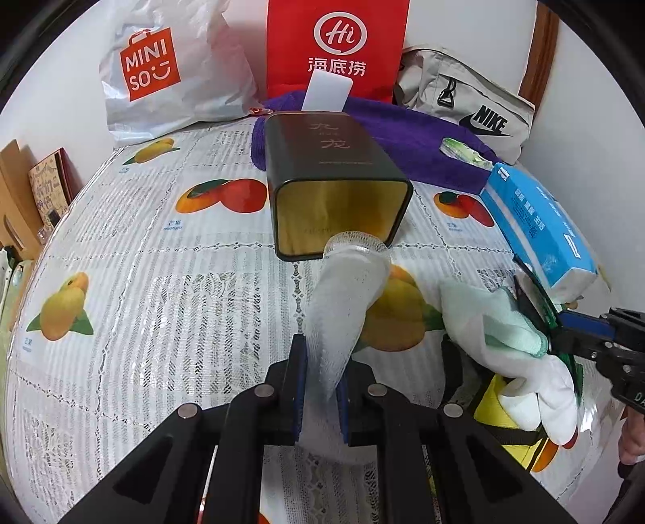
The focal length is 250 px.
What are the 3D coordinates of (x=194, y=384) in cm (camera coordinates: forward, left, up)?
(10.8, 6.4, -5.4)

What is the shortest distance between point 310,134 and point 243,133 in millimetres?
194

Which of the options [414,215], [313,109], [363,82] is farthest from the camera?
[363,82]

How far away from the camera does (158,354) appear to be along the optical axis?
0.371 ft

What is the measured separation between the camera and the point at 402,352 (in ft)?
0.427

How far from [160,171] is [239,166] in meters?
0.097

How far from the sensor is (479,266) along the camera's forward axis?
0.180m

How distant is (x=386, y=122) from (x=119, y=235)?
414 millimetres

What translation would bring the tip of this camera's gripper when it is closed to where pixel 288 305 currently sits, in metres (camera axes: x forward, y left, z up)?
(0.012, 0.017, 0.020)

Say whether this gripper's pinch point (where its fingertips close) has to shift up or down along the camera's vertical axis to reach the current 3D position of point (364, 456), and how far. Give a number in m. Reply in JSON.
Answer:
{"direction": "down", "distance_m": 0.050}

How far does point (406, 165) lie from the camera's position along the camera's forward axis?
230 millimetres

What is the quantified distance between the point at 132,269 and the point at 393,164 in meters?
0.192

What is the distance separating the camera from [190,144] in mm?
259

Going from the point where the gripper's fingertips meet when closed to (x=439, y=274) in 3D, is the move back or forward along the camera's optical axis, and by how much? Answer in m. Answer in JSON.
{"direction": "forward", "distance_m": 0.038}

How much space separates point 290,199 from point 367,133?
9.3cm

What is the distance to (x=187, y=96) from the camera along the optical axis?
0.230 metres

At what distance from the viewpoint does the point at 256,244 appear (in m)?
0.167

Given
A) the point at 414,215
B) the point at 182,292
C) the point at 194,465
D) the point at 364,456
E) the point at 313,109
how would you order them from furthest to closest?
the point at 313,109 → the point at 414,215 → the point at 182,292 → the point at 364,456 → the point at 194,465

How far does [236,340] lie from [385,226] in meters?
0.114

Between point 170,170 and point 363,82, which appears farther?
point 363,82

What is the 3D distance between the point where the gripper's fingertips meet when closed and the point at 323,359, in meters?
0.036

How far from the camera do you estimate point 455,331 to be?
119mm

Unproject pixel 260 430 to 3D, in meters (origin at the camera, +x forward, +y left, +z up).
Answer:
(0.064, 0.018, -0.046)

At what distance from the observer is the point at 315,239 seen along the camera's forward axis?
15.1 centimetres

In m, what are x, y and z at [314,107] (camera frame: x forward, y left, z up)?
(0.259, 0.005, 0.219)

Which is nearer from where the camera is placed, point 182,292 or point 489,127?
point 182,292

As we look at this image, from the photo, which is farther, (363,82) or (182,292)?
(363,82)
